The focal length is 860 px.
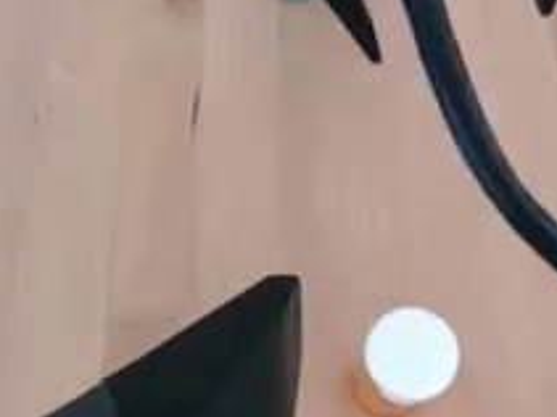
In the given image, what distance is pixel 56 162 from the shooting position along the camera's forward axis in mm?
501

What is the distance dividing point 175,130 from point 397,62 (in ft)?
0.488

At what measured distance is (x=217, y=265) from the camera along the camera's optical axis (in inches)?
19.05

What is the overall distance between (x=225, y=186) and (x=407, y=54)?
0.151 metres

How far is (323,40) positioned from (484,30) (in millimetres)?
112

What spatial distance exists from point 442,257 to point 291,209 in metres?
0.092

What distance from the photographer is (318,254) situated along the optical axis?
1.608 ft

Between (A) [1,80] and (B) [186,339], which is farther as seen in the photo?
(A) [1,80]

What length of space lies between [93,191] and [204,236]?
0.066 m

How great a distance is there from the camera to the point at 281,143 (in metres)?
0.518

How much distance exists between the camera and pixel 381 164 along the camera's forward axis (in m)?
0.517

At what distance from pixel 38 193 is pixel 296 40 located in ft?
0.596

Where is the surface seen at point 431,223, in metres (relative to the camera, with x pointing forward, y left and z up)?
(0.504, -0.093, -0.008)

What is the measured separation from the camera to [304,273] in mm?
485

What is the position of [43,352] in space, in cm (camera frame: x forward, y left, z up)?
(45.9, 11.6, -7.2)

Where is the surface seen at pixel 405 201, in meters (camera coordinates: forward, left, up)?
(0.508, -0.077, 0.004)

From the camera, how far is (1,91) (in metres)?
0.517

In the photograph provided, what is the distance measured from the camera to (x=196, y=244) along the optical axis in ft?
1.601

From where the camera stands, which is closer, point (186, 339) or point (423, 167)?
point (186, 339)

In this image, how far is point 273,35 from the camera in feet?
1.800
